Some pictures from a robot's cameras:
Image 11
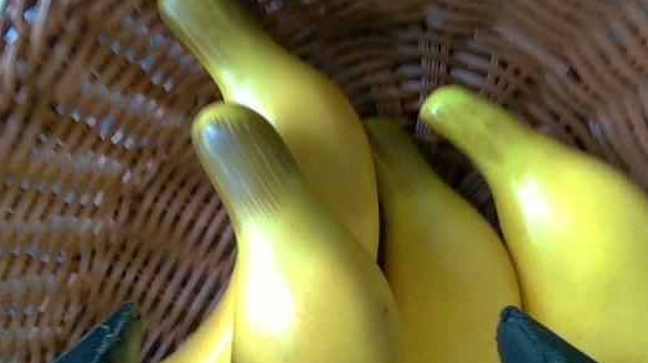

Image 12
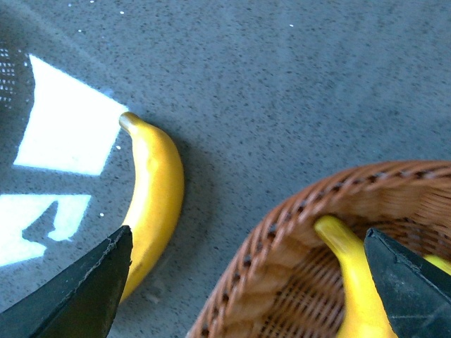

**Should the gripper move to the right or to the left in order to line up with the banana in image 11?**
Right

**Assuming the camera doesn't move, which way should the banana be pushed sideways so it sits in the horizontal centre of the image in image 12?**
Right

